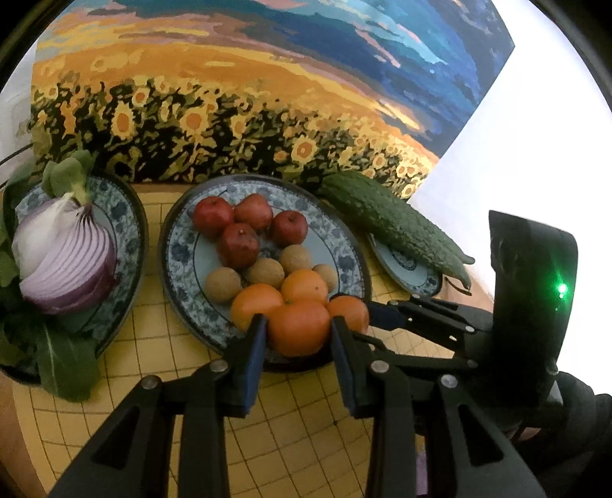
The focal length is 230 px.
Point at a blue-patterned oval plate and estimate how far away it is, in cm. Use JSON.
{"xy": [187, 256], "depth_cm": 15.4}
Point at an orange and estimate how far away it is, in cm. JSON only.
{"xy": [298, 327], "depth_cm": 10.9}
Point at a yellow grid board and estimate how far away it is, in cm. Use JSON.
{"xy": [298, 443], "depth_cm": 12.3}
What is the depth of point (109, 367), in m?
0.097
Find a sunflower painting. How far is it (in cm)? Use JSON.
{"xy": [173, 90], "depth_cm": 12.5}
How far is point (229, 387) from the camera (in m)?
0.071
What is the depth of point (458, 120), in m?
0.224
